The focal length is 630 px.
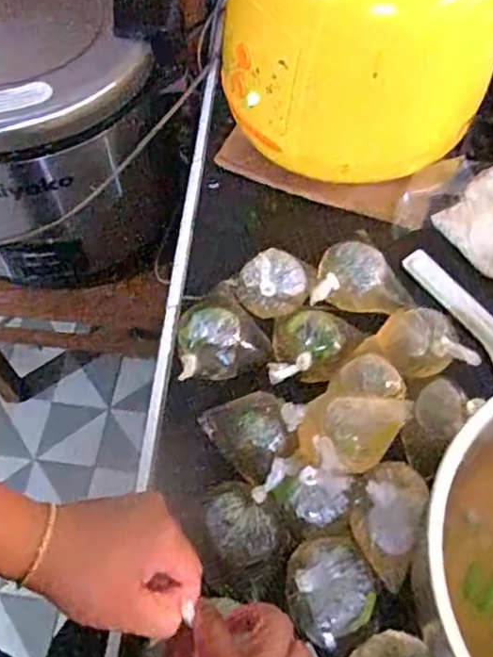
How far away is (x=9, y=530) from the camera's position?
1.229 feet

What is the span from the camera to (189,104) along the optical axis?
0.824 meters

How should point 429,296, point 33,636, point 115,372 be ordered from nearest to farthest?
point 429,296 → point 33,636 → point 115,372

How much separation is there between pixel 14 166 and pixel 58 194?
0.074 meters

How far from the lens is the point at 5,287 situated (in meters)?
0.977

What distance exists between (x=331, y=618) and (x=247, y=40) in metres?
0.536

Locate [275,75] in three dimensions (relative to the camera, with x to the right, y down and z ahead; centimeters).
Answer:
(2.9, -24.6, 59.8)

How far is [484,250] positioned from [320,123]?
0.210 meters

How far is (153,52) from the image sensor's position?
0.764 metres

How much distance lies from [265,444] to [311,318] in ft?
0.422

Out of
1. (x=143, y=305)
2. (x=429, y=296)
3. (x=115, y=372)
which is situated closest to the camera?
(x=429, y=296)

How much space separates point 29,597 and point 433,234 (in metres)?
1.074

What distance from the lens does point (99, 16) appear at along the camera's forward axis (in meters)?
0.793

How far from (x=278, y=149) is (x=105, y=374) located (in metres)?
0.885

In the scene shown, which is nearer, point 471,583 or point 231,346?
point 471,583

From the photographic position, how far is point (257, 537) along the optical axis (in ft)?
1.682

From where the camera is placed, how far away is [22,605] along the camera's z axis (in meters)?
1.260

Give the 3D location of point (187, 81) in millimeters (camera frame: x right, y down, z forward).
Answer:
(-77, -321, 800)

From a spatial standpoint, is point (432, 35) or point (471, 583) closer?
point (471, 583)

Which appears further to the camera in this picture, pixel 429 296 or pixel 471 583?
pixel 429 296

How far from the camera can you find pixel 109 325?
111.0 centimetres

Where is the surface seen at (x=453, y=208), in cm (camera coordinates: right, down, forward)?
(22.2, -12.8, 67.0)

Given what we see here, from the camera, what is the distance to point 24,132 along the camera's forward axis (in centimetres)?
70.6
